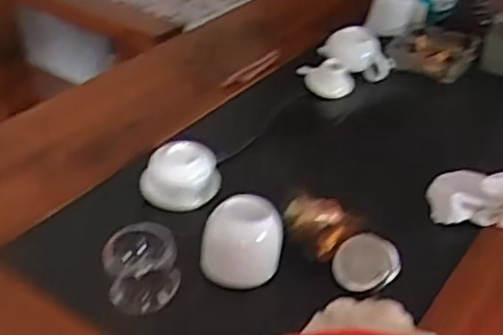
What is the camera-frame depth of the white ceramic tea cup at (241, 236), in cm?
64.3
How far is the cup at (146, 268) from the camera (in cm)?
61.5
